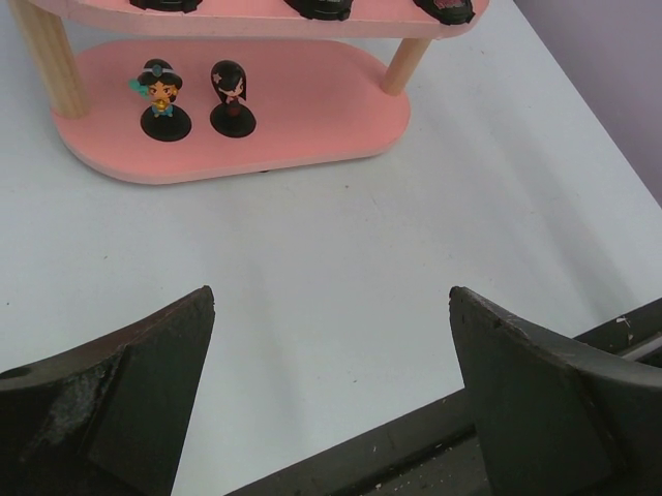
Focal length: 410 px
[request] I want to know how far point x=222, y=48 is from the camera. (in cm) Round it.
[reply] It's roughly 46 cm from the lens.
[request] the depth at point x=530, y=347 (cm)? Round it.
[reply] I'd estimate 9 cm.
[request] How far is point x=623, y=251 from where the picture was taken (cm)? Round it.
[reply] 57 cm, roughly.
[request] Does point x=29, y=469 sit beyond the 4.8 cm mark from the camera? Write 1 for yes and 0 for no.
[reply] 1
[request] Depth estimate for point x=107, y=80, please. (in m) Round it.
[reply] Point x=107, y=80 sits about 0.40 m away.
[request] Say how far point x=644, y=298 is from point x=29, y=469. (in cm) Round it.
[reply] roughly 67 cm
